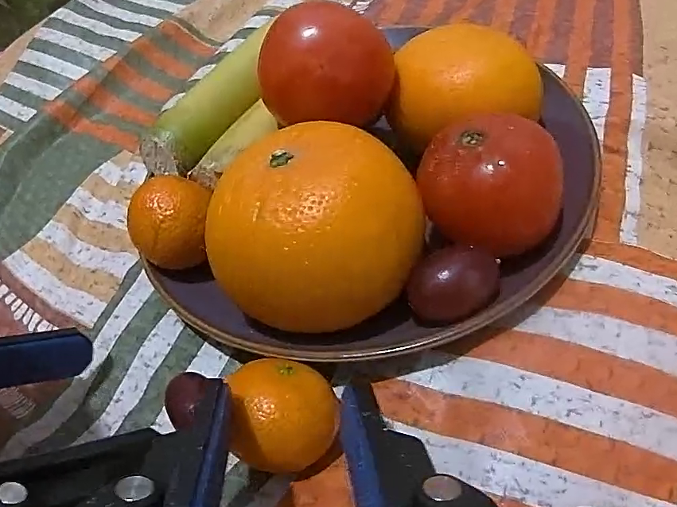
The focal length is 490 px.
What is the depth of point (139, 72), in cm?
31.8
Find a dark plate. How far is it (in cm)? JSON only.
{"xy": [583, 164], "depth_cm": 15.2}
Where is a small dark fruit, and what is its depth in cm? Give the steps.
Location: (453, 284)
Edges: (442, 247), (465, 319)
Apparent span = √((465 - 442)² + (319 - 247)²) = 76 px
Physical span ≈ 2.1 cm
Distance = focal length · physical span / apparent span = 490 · 2.1 / 76 = 13.5 cm
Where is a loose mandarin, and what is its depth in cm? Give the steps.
Location: (282, 415)
Edges: (281, 359), (281, 474)
Apparent span = 474 - 359 = 115 px
Physical span ≈ 3.2 cm
Distance = focal length · physical span / apparent span = 490 · 3.2 / 115 = 13.6 cm
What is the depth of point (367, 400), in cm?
11.1
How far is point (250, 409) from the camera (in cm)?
12.7
